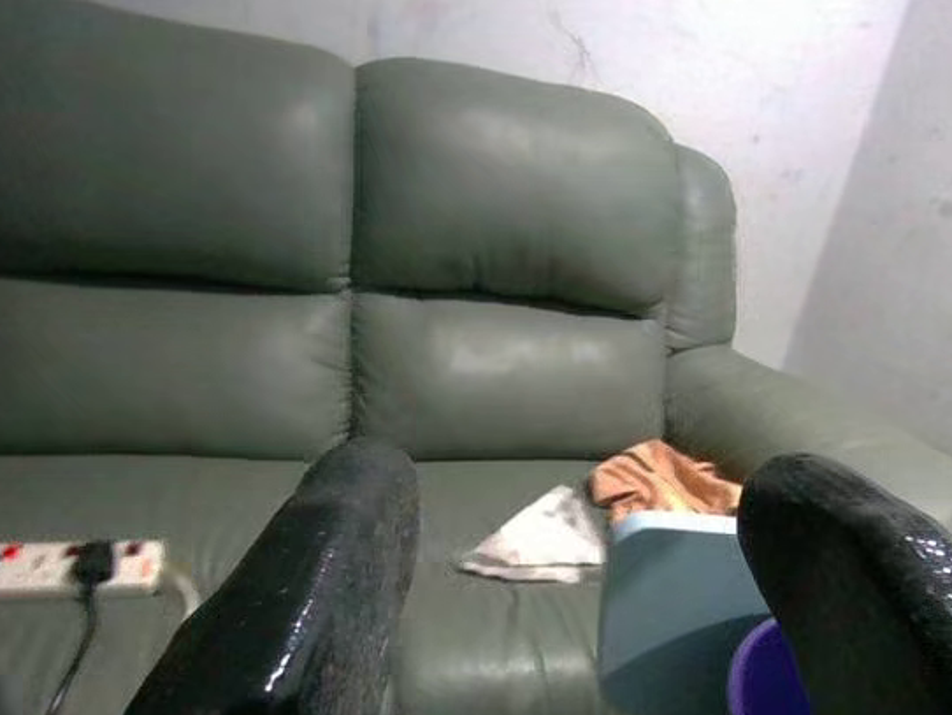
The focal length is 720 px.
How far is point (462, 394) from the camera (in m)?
1.014
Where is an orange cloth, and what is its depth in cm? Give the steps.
Position in the image: (661, 480)
Edges: (588, 484), (720, 475)
Apparent span = sqrt((720 - 588)**2 + (484 - 475)**2) = 132 px
Physical span ~ 19.1 cm
Depth = focal length * physical span / apparent span = 720 * 19.1 / 132 = 104.2 cm
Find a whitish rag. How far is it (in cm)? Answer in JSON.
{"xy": [533, 543], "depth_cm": 85.9}
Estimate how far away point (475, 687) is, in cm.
65.3
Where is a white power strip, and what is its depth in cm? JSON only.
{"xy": [44, 566], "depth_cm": 68.0}
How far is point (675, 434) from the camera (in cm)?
112.6
